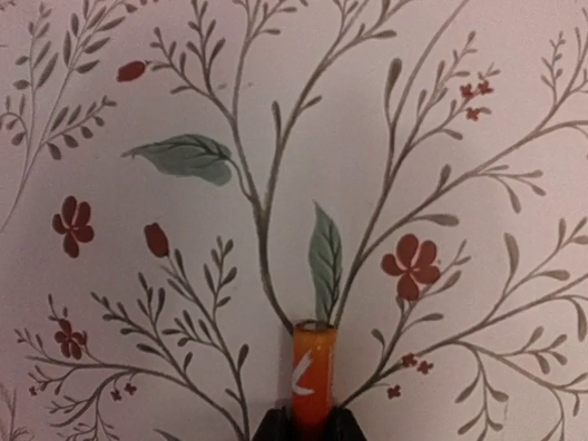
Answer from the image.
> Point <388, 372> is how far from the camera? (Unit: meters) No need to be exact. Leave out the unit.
0.09
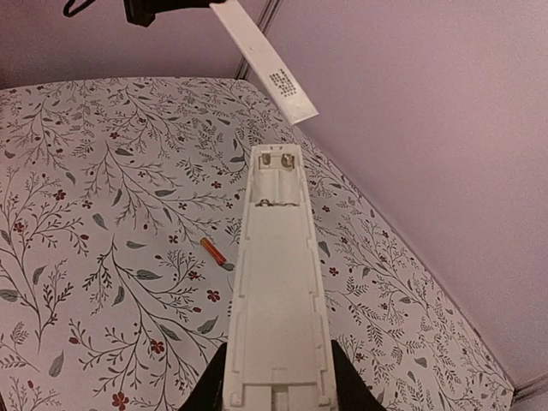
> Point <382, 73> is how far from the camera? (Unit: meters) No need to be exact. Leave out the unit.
0.57
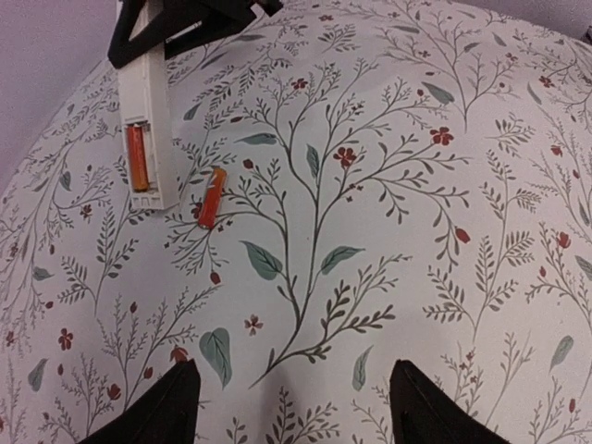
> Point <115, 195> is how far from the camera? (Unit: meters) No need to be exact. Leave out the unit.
0.23
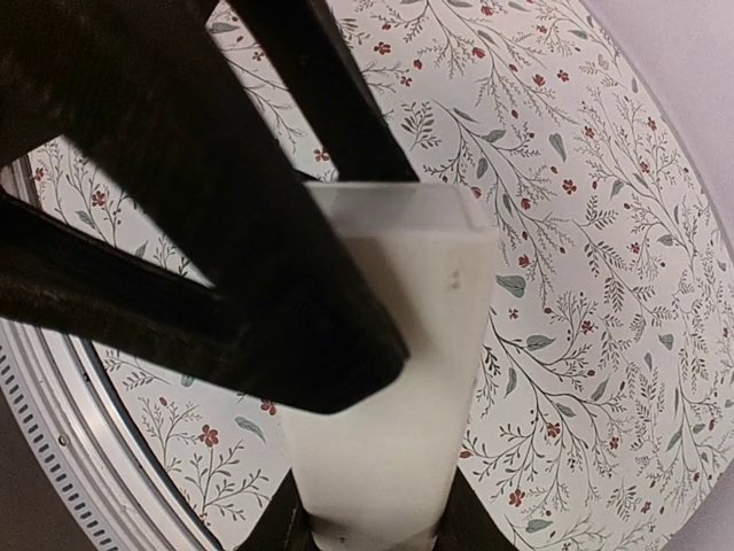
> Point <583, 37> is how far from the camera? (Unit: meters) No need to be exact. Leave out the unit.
0.39
